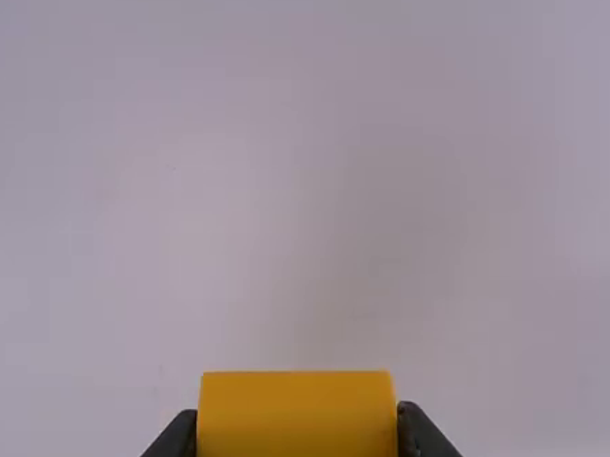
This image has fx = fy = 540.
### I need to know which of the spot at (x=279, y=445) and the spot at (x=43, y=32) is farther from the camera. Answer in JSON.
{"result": "spot at (x=43, y=32)"}

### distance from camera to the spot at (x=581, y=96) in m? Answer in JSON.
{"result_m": 0.161}

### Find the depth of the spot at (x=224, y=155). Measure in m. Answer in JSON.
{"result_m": 0.168}

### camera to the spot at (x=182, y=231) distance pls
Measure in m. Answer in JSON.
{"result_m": 0.172}

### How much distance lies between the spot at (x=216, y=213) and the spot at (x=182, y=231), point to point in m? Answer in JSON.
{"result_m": 0.013}

